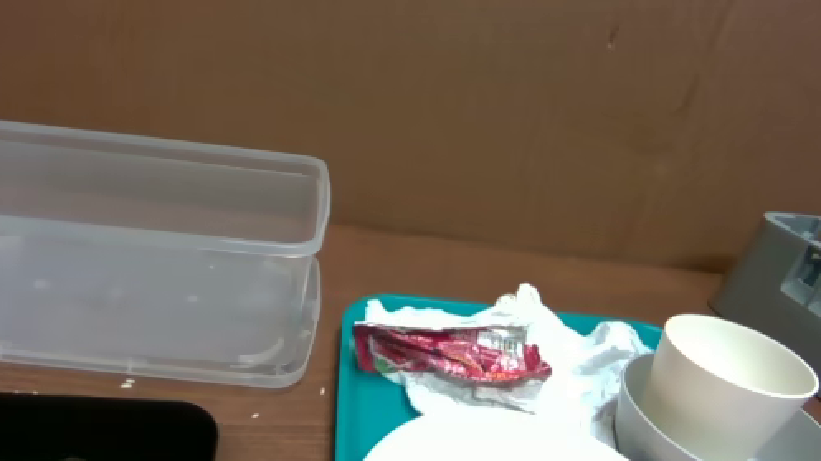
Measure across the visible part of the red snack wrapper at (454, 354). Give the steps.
Actual size ≈ 12.7 cm
Endpoints: (357, 352), (538, 356)
Size in pixels = √((538 − 357)² + (356 − 352)²) = 181 px
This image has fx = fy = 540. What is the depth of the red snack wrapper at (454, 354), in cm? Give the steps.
Distance = focal length × actual size ÷ size in pixels = 540 × 12.7 ÷ 181 = 37.9 cm
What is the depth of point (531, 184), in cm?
59.0
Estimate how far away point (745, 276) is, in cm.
52.4
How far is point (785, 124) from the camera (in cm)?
55.1
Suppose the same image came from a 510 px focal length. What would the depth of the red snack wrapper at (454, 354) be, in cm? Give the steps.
Distance = focal length × actual size ÷ size in pixels = 510 × 12.7 ÷ 181 = 35.8 cm
